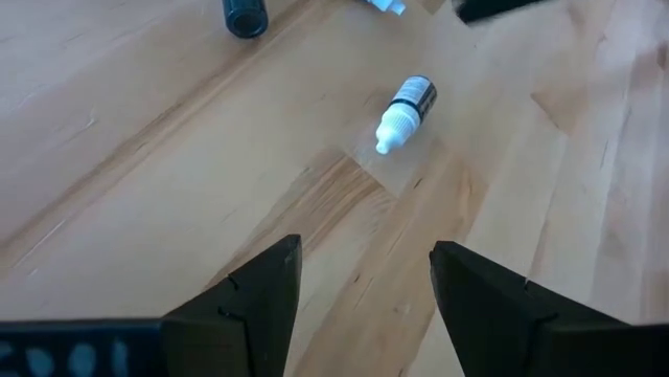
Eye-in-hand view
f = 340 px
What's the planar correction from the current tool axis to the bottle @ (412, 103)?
right 1.1 in; up 1.5 in

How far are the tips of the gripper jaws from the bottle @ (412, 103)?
3.6 in

